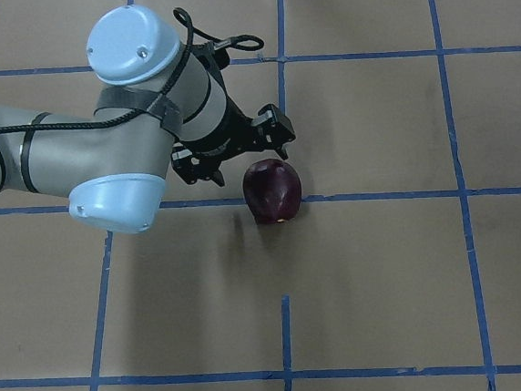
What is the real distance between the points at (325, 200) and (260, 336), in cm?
20.9
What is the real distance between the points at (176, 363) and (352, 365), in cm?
22.0
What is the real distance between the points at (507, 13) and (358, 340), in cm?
57.3
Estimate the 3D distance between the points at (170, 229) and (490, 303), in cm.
43.1
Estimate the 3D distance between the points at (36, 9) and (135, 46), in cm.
60.8
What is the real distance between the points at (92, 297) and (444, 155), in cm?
52.1
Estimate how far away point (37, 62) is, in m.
1.004
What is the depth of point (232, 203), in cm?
88.5
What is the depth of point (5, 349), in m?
0.815
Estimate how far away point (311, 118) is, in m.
0.940
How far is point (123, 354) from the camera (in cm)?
80.4
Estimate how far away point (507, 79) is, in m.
0.944
